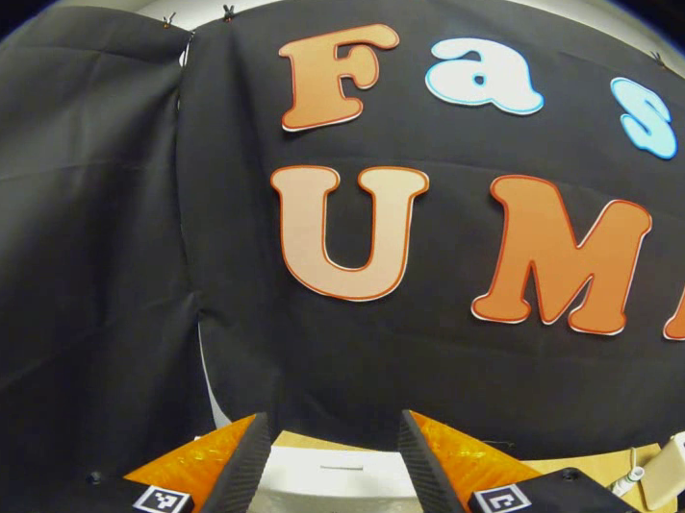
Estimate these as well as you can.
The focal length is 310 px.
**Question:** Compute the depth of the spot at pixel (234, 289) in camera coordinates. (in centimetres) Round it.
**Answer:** roughly 76 centimetres

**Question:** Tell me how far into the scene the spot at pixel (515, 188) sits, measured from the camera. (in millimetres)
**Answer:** roughly 451 millimetres

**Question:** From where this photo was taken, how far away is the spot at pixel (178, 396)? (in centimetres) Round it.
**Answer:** roughly 72 centimetres

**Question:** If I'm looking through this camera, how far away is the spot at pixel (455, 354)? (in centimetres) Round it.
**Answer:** roughly 52 centimetres

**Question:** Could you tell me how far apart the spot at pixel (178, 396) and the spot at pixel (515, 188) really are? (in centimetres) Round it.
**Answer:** roughly 101 centimetres

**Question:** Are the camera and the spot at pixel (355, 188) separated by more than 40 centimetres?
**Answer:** yes

